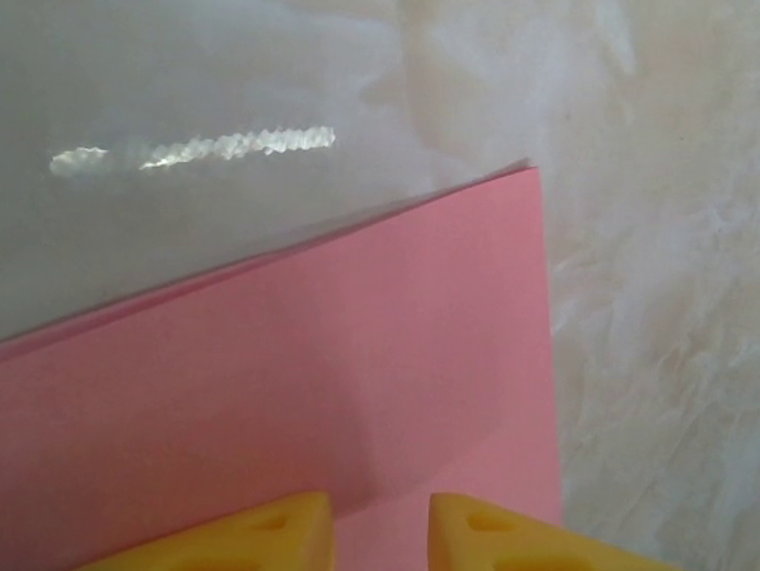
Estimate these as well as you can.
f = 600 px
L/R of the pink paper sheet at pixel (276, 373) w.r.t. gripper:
Left.
